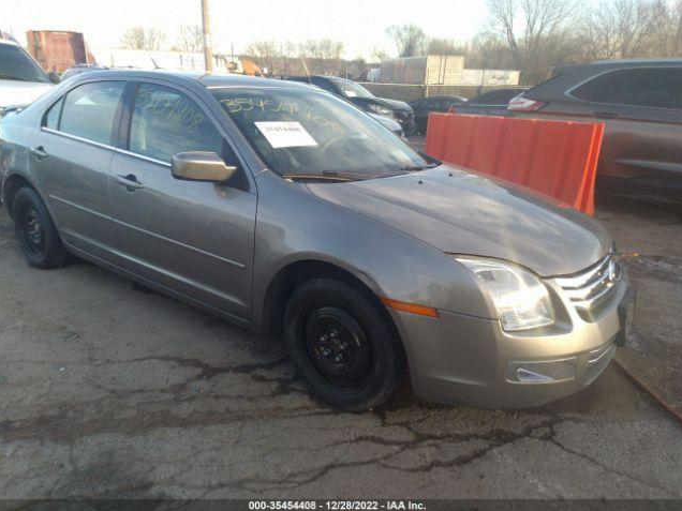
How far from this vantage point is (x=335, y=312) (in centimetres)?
248

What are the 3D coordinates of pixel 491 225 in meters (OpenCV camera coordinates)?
(0.72, -0.14, 2.47)

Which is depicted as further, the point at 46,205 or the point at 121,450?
the point at 46,205

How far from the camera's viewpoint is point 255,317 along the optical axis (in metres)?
2.82

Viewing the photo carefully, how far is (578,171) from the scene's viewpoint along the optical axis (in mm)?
5247

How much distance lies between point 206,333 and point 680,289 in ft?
12.0

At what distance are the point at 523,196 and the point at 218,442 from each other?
2166 mm

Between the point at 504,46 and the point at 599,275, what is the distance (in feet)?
186

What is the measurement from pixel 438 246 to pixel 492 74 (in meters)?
50.9

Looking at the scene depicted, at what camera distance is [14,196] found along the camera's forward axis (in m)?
4.43

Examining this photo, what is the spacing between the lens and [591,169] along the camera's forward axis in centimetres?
526

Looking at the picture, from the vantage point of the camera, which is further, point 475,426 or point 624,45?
point 624,45

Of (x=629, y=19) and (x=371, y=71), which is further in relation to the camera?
(x=371, y=71)

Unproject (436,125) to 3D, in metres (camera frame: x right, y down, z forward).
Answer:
(1.19, -1.61, 6.47)

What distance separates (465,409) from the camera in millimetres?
2646

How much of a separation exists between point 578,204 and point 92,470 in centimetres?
482

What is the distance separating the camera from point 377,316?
2312mm

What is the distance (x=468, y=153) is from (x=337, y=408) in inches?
168

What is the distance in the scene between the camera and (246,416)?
8.46ft

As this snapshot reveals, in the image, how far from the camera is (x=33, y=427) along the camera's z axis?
2.45 metres

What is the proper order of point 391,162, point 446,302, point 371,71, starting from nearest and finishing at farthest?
point 446,302, point 391,162, point 371,71

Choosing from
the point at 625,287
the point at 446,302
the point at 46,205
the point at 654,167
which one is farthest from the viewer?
the point at 654,167

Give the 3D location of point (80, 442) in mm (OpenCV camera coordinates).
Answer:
(-1173, 846, 2349)
